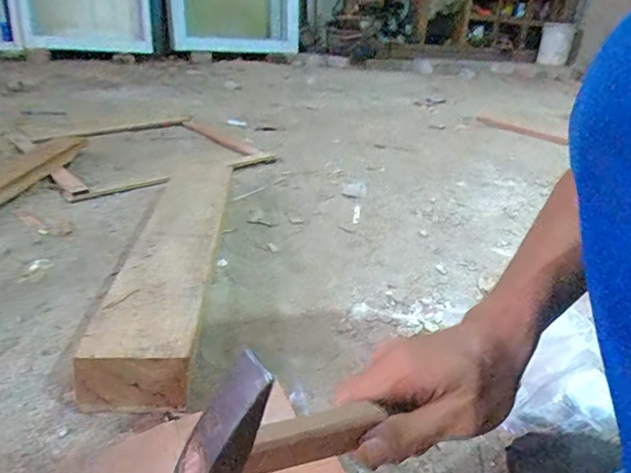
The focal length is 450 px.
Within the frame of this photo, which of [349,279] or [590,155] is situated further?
[349,279]

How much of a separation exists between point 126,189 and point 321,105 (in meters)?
1.419

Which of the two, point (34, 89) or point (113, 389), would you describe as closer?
point (113, 389)

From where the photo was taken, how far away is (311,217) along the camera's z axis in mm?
984

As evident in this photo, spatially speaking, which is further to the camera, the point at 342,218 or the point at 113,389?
the point at 342,218

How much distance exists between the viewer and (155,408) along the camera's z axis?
47.5 cm

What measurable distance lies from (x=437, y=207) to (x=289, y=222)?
0.387m

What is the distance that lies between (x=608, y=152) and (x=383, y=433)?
0.759 ft

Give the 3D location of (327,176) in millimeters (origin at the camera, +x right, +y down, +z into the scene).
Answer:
(34, -164, 1224)

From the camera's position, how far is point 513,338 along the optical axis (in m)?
0.295

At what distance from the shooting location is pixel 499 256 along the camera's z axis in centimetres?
89.6

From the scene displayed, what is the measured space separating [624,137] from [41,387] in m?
0.593

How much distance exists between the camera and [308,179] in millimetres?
1188

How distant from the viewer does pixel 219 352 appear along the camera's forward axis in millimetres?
580

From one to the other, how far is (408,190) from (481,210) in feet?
0.611

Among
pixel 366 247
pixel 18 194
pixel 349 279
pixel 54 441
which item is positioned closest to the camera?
pixel 54 441

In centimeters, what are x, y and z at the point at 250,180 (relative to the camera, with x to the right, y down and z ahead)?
(-16.8, -14.5, 115.6)

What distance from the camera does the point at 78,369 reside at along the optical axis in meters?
0.446

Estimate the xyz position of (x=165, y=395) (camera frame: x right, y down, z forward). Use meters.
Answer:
(-0.157, 0.167, 0.471)

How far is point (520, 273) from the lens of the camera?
350mm

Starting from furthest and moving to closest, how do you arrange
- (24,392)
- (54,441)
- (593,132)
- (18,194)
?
(18,194)
(24,392)
(54,441)
(593,132)

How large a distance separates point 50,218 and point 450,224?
83.9 centimetres

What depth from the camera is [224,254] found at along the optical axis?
78.8 cm
